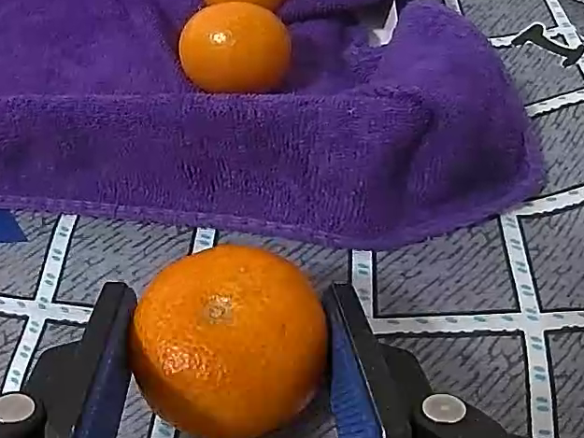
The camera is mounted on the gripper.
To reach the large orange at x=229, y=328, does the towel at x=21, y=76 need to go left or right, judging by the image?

right

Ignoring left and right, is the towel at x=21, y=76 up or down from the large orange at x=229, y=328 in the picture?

up

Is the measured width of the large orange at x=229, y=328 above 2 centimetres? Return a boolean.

true

